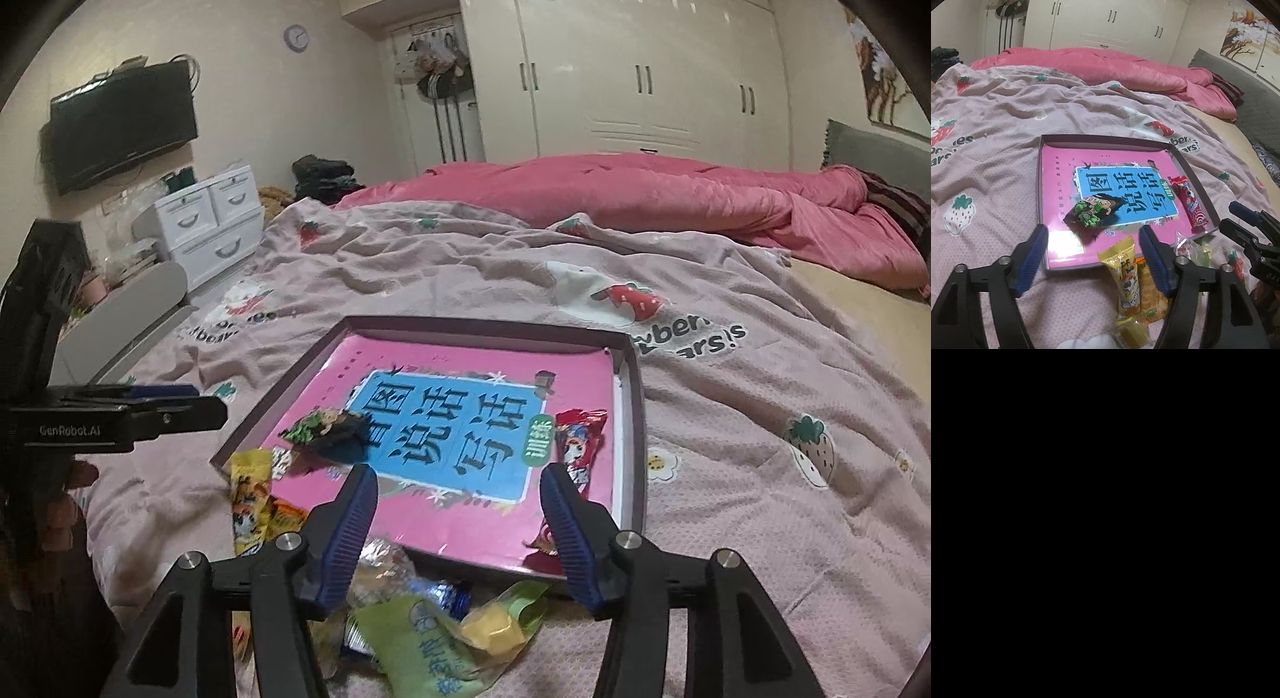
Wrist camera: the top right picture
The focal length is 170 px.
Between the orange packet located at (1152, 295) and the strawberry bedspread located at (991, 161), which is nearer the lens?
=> orange packet
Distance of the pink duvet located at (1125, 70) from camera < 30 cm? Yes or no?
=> no
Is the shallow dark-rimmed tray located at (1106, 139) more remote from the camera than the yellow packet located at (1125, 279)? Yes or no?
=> yes
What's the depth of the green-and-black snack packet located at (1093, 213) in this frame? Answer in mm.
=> 197
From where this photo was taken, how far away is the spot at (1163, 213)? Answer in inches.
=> 10.4
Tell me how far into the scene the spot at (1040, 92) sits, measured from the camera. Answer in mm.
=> 392
